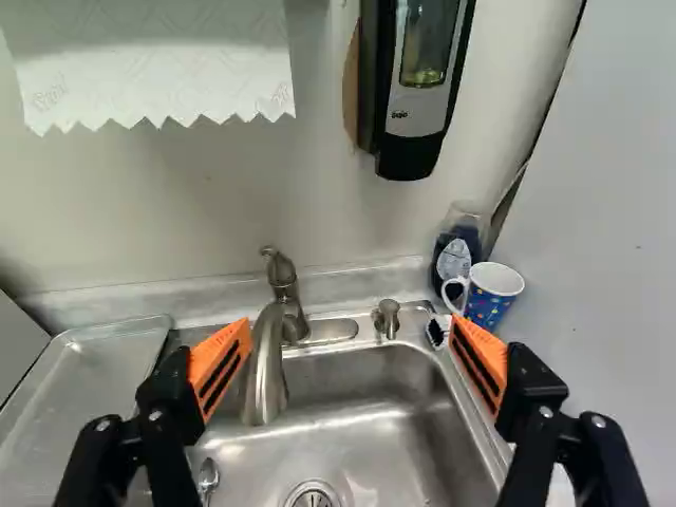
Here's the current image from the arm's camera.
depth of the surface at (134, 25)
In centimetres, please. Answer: 16.8
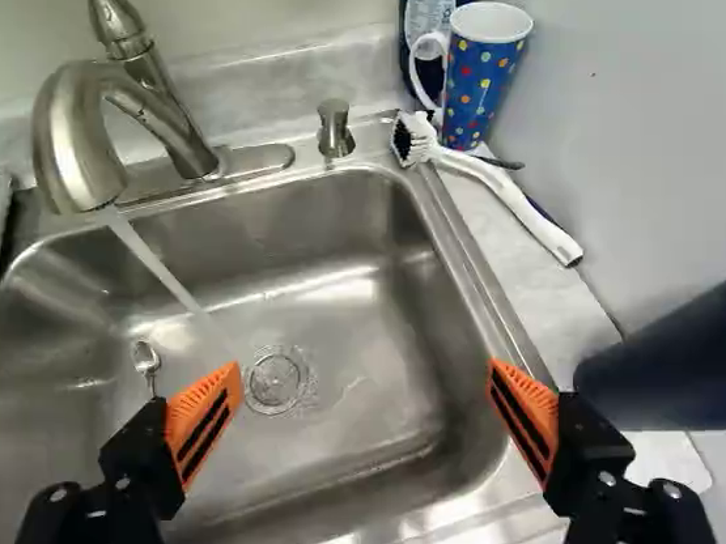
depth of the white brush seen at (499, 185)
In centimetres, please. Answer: 40.4
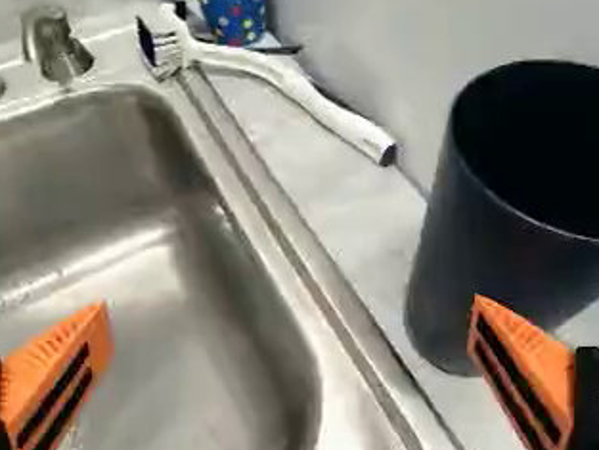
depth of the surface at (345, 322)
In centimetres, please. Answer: 30.3
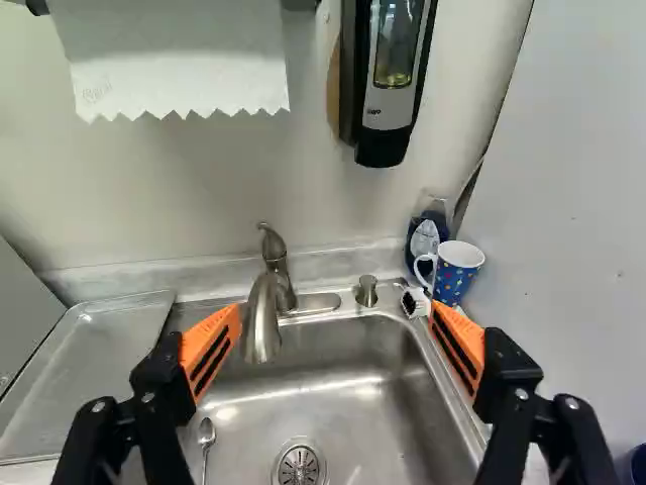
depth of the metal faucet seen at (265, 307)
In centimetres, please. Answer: 31.6
